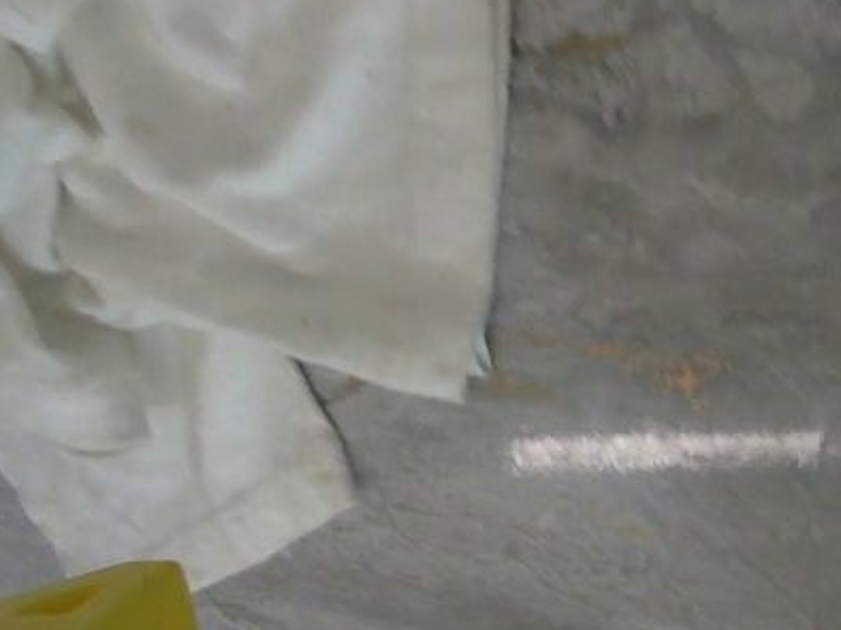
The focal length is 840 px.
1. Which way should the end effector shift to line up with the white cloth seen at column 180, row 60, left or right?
Left
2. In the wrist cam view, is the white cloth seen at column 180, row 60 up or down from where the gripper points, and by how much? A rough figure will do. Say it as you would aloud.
One inch up
